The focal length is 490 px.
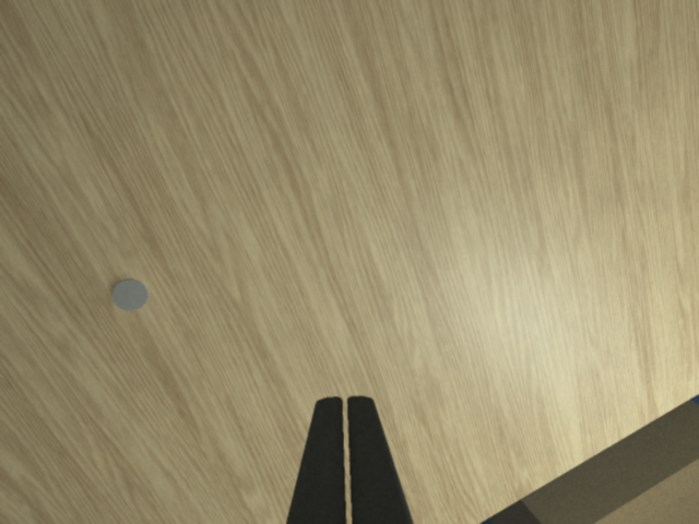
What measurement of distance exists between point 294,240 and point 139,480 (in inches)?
9.04

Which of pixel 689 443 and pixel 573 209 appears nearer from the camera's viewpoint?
pixel 573 209

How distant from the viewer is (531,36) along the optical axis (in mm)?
385

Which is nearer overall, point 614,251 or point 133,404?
point 133,404

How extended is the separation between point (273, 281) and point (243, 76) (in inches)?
5.84

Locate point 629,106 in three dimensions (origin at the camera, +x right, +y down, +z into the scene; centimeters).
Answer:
(24.8, -13.8, 43.2)

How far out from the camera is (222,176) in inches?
13.51

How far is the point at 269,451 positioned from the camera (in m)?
0.418

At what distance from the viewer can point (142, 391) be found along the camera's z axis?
369mm

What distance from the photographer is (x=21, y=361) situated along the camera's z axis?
33.7 cm

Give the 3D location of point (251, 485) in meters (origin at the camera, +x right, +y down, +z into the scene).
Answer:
(-0.085, 0.194, 0.422)

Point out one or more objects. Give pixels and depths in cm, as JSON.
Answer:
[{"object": "coin", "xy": [130, 295], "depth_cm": 34.5}]

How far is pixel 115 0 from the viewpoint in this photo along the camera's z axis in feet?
0.970

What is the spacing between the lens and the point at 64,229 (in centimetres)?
32.2

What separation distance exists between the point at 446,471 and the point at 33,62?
1.568ft

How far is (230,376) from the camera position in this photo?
1.272ft

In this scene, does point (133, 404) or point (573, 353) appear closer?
point (133, 404)

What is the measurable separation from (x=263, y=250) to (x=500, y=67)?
23.5 centimetres
